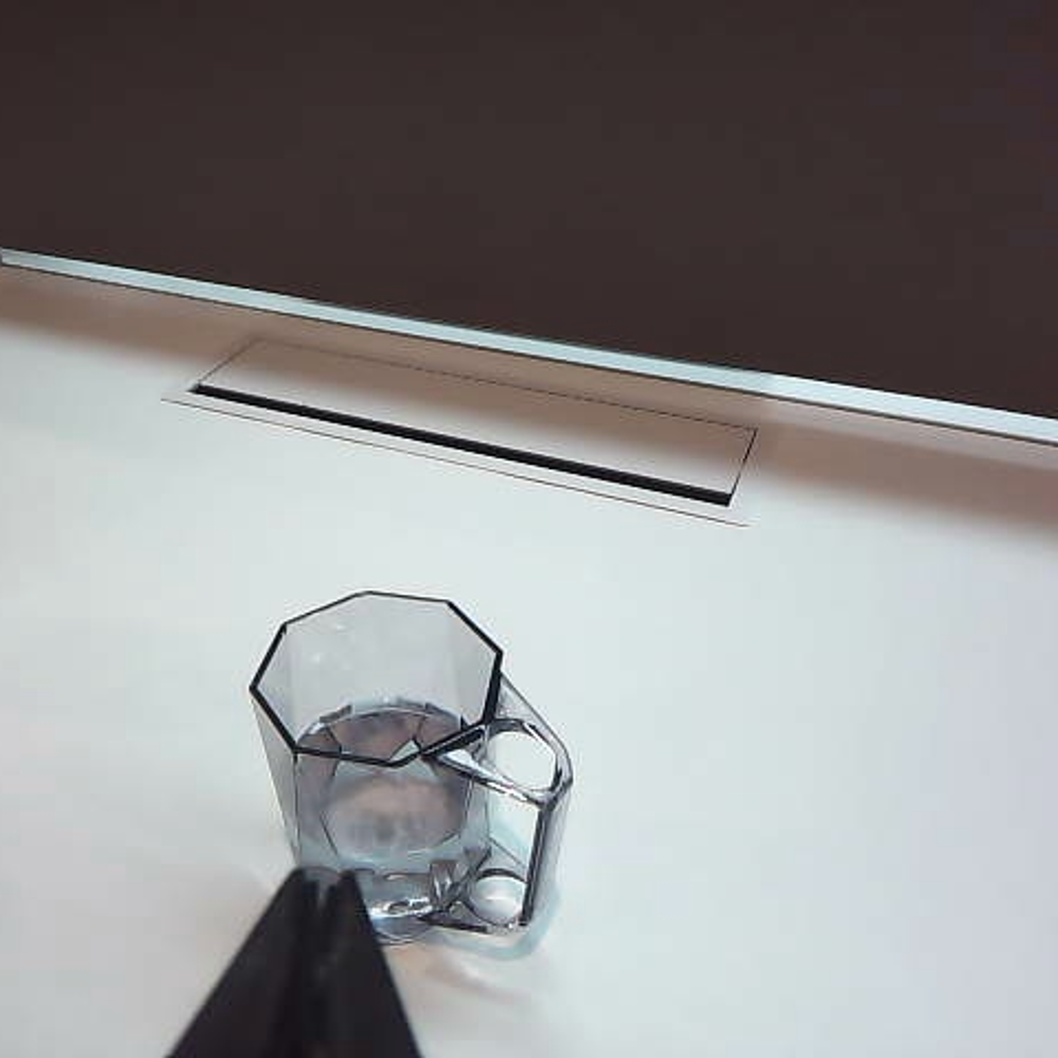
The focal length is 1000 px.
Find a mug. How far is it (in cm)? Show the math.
Location: (386, 695)
Edges: (375, 591), (462, 929)
Size in the image = sqrt((462 - 375)^2 + (929 - 591)^2) = 349 px
Physical size ≈ 12.0 cm
Distance from the camera = focal length * physical size / size in the image = 1000 * 12.0 / 349 = 34.4 cm
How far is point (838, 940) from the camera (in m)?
0.354
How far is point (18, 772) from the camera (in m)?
0.424
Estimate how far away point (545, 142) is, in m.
0.623
